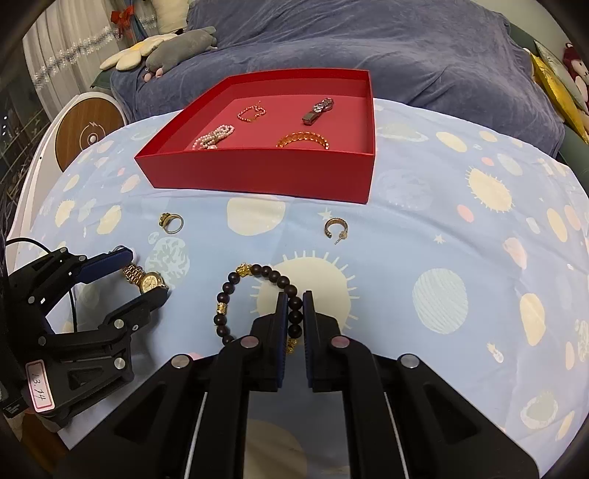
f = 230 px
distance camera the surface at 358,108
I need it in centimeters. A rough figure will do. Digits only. 27
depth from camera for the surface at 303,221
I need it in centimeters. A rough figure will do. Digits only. 18
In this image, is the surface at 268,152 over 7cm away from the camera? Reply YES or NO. YES
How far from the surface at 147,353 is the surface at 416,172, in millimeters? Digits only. 283
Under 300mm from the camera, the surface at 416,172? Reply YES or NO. YES
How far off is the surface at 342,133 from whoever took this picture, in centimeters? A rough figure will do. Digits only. 24
